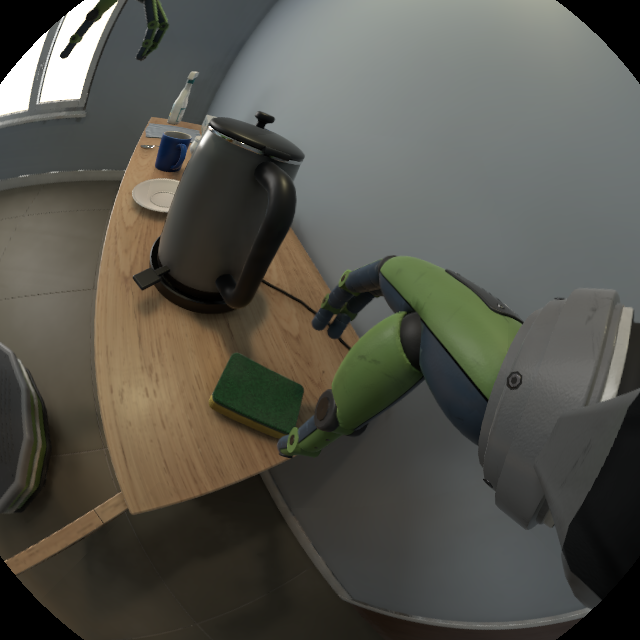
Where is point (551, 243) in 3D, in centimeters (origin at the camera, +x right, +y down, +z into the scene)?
(30.2, -10.0, 19.7)

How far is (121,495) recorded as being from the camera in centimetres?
13.2

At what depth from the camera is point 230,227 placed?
22.7 centimetres

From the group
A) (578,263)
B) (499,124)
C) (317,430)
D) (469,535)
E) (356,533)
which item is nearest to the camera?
(317,430)

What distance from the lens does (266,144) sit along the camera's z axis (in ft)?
0.579

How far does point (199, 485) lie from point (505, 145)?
57.1 cm

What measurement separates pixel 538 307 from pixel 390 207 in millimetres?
287

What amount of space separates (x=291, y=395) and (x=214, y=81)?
7.537 ft

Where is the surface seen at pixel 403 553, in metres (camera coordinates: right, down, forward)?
(0.214, 0.598, 0.377)

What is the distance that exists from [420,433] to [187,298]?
423 mm

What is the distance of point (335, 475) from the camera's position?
536 mm

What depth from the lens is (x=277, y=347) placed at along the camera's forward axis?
332 millimetres

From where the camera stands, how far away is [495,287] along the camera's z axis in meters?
0.267

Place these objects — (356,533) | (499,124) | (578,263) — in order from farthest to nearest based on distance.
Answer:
(356,533)
(499,124)
(578,263)

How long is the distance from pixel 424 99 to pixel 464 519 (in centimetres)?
78.9

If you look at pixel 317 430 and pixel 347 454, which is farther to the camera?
pixel 347 454

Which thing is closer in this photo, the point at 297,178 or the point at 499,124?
the point at 499,124

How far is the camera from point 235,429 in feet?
0.759

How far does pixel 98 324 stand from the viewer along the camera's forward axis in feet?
0.642

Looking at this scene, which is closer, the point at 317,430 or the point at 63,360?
the point at 317,430

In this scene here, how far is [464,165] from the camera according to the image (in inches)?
10.46

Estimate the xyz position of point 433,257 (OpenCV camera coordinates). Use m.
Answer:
(0.174, -0.096, 0.332)

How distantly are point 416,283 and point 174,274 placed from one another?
0.921ft
